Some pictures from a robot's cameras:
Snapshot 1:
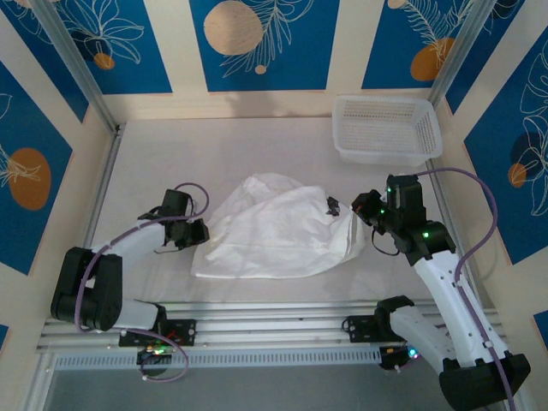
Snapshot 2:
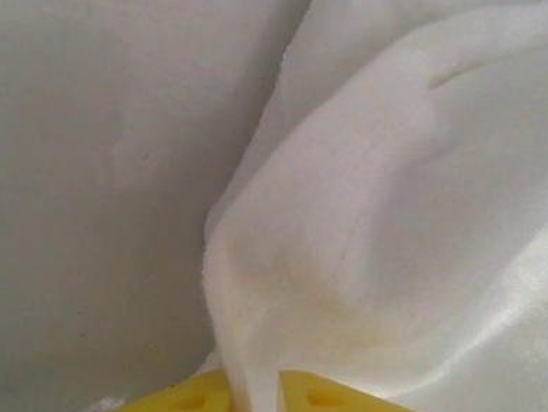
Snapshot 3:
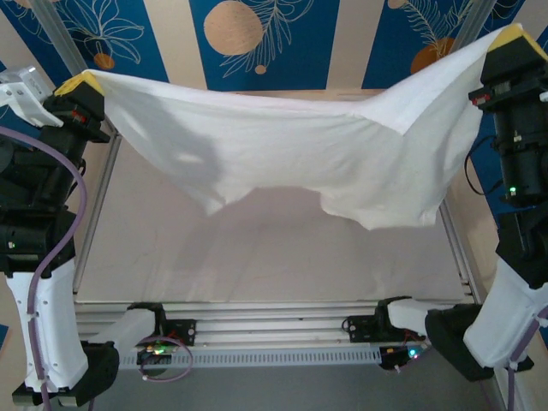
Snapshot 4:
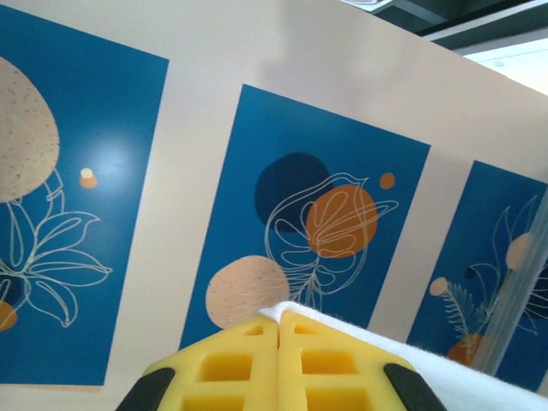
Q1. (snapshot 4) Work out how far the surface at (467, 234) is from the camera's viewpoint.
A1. Approximately 791 millimetres.

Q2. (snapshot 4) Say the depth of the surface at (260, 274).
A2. It's roughly 672 millimetres from the lens.

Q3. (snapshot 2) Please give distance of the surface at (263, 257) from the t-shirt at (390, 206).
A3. Looks like 26 millimetres.

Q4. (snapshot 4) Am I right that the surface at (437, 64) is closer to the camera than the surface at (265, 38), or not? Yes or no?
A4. no

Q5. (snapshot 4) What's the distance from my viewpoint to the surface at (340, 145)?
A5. It's roughly 649 millimetres from the lens.

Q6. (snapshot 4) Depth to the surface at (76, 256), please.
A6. About 570 millimetres.

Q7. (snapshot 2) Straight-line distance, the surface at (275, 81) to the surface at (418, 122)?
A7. 28 millimetres

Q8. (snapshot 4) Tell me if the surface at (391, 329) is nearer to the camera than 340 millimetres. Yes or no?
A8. no

